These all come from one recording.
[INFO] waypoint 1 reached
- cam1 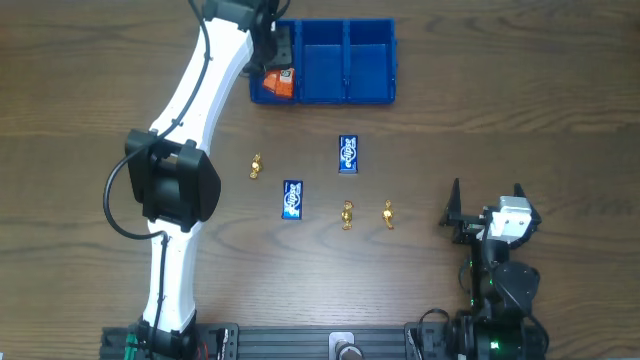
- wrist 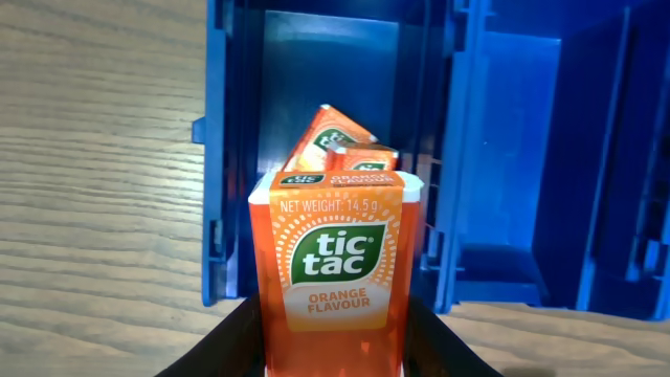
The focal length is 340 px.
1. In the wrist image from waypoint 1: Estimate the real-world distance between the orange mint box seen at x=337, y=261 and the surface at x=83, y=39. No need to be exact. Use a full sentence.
The distance of the orange mint box seen at x=337, y=261 from the surface at x=83, y=39 is about 212 millimetres.
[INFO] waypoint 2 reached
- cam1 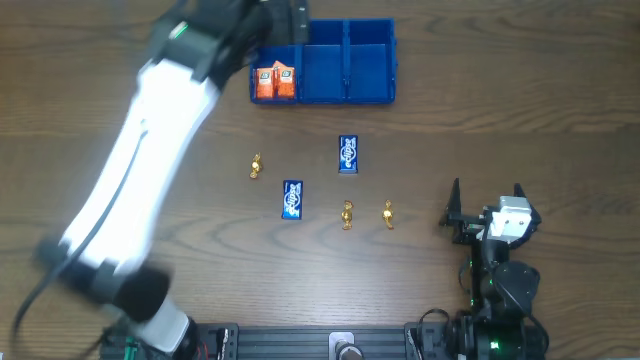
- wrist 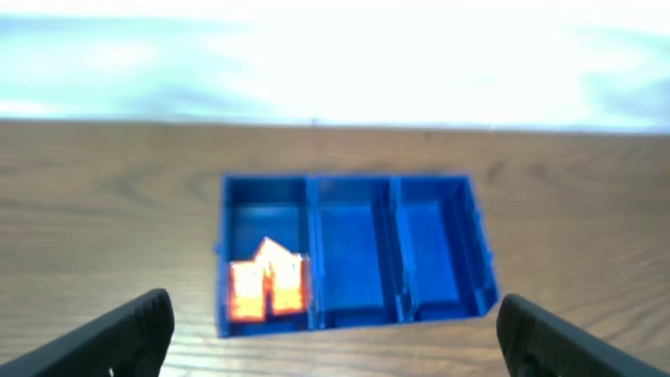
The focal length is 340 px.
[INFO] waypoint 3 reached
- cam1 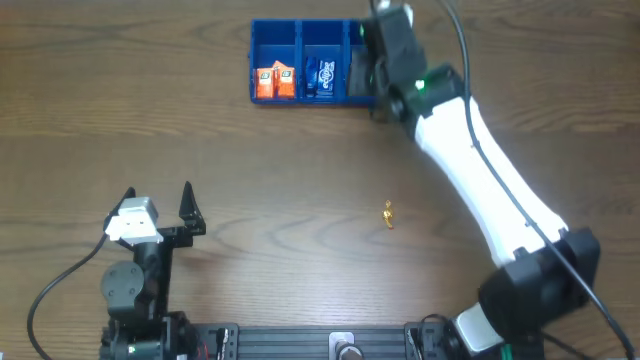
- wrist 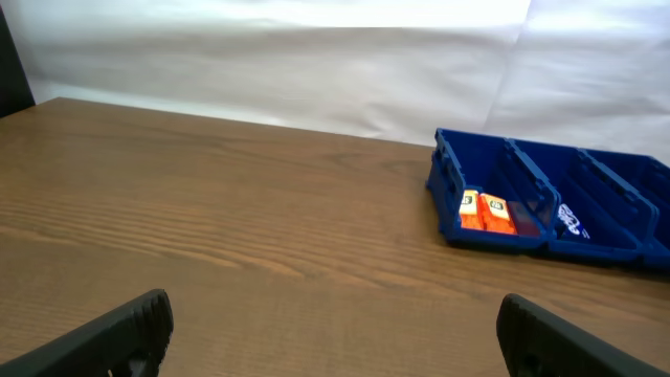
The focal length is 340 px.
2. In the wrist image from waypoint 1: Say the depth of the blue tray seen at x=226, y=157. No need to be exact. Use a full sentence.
The camera's distance to the blue tray seen at x=226, y=157 comes out to 130 millimetres.
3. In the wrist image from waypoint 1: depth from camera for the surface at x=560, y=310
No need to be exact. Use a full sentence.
The image puts the surface at x=560, y=310 at a depth of 233 millimetres.
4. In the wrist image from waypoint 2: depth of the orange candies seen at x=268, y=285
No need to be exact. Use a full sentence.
From where the picture was taken, the orange candies seen at x=268, y=285 are about 382 millimetres away.
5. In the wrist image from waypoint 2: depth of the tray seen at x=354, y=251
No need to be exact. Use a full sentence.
The tray seen at x=354, y=251 is at a depth of 446 millimetres.
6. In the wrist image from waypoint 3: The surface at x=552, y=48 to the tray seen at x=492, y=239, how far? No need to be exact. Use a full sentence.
A string stretched from the surface at x=552, y=48 to the tray seen at x=492, y=239 would measure 341 millimetres.
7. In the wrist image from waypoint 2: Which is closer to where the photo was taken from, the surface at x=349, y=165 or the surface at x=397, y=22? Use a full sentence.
The nearer to the camera, of the surface at x=349, y=165 and the surface at x=397, y=22, is the surface at x=397, y=22.
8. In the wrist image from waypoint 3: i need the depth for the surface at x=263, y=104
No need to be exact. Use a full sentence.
The distance between the lens and the surface at x=263, y=104 is 611 millimetres.
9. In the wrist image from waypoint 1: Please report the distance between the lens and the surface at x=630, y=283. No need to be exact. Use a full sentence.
The camera is separated from the surface at x=630, y=283 by 158 millimetres.
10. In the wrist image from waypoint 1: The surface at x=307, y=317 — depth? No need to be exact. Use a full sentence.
The surface at x=307, y=317 is at a depth of 80 millimetres.
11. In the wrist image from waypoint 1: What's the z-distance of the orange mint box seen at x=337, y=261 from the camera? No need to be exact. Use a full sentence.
The camera depth at the orange mint box seen at x=337, y=261 is 76 millimetres.
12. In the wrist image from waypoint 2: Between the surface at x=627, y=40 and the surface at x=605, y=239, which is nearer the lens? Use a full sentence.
Comparing how far the surface at x=605, y=239 and the surface at x=627, y=40 are from the camera, the nearer is the surface at x=627, y=40.
